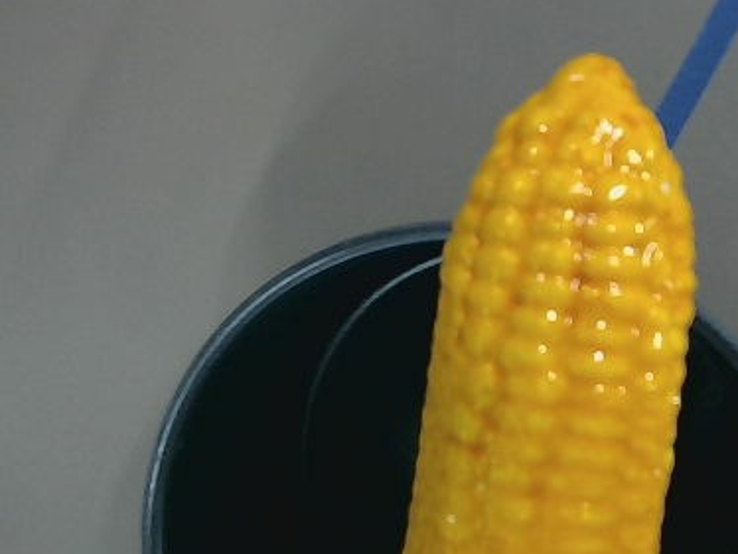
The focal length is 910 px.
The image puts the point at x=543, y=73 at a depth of 291 mm.
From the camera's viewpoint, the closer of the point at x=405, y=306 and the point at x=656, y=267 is the point at x=656, y=267.
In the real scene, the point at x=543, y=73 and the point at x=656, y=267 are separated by 137 mm, point to point.
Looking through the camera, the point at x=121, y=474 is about 351 mm away.
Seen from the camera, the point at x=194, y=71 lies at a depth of 326 mm.
